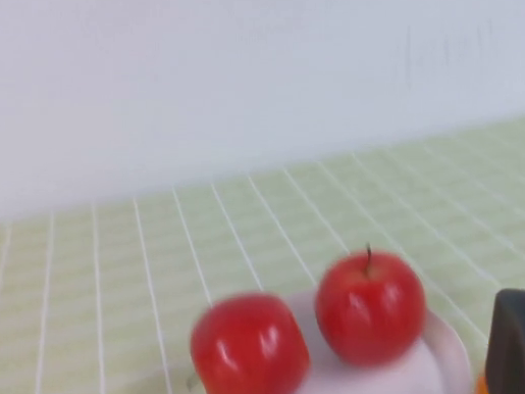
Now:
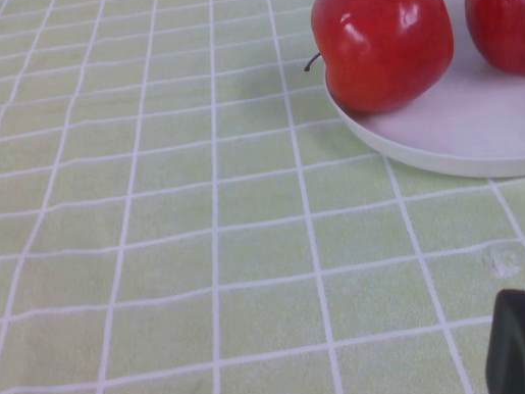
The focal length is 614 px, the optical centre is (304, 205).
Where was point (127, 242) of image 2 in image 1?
out of view
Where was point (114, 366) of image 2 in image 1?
out of view
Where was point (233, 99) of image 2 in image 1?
out of view
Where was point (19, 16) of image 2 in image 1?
out of view
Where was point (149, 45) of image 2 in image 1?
[39, 353]
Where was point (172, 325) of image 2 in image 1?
out of view
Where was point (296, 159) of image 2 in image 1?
out of view
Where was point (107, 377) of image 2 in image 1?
out of view
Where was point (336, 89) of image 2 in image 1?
out of view
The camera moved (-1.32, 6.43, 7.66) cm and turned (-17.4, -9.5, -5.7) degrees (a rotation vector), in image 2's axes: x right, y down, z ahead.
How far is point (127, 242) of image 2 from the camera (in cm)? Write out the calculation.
Match in image 1: out of view, so can't triangulate
Estimated depth ~ 31.8 cm
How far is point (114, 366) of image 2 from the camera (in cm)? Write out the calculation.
Match in image 1: out of view, so can't triangulate
Estimated depth ~ 26.3 cm
